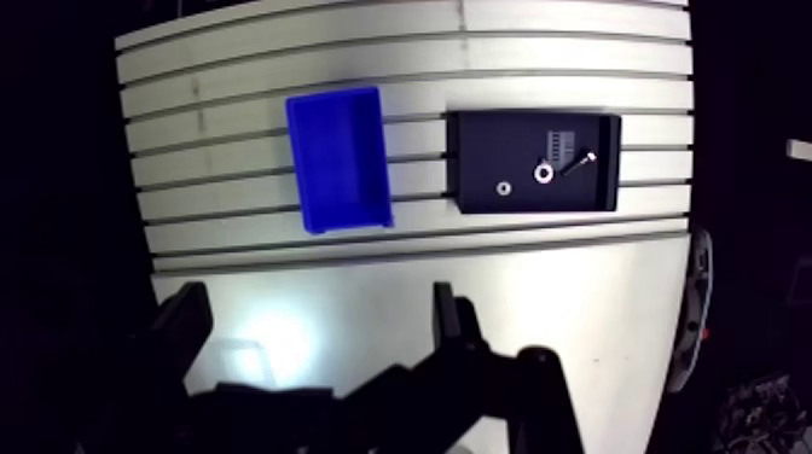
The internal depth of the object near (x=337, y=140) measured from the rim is 0.07 metres.
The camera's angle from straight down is 15 degrees.
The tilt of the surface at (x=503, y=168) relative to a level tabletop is 2 degrees.
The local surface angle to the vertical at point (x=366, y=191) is 87 degrees.
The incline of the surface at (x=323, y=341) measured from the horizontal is 0 degrees.
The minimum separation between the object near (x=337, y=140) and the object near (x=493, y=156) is 0.07 metres.
